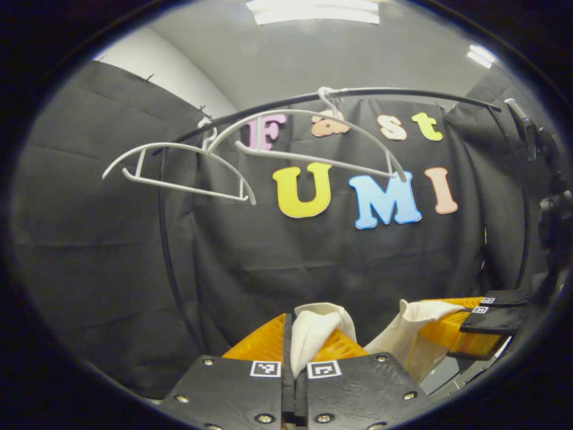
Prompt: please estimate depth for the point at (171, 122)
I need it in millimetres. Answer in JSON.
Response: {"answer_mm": 972}

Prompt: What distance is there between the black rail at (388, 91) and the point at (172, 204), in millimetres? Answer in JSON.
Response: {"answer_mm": 1093}

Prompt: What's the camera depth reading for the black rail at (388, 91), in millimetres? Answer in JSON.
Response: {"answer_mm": 307}

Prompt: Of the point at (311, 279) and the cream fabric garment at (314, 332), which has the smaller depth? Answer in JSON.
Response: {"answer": "cream fabric garment at (314, 332)"}

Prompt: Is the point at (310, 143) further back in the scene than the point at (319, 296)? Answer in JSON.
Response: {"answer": true}

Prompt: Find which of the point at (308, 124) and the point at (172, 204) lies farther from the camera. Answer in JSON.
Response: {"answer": "point at (308, 124)"}

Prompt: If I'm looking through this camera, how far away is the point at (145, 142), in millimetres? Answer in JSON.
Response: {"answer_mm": 777}

